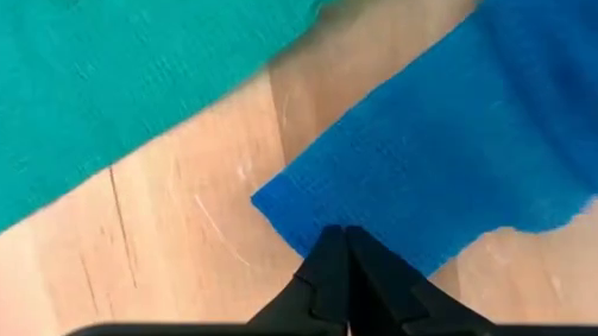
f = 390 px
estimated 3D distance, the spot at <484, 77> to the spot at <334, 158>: 4.2 cm
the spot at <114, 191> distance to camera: 12.0 cm
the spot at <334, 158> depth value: 10.3 cm
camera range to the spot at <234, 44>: 10.7 cm
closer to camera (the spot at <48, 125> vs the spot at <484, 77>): The spot at <484, 77>
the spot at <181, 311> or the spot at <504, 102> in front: The spot at <504, 102>
